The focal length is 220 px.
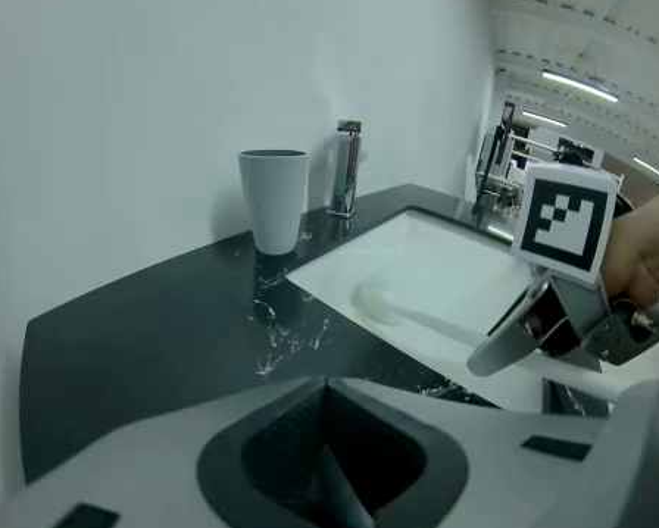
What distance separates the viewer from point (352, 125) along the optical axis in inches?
16.85

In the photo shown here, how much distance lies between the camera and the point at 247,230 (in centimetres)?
39.1

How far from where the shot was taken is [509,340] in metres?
0.16

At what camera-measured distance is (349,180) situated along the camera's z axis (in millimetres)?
465

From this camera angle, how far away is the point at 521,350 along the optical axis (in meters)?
0.15

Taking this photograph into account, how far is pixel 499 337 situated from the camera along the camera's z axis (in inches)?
6.53

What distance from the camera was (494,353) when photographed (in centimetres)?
17.4
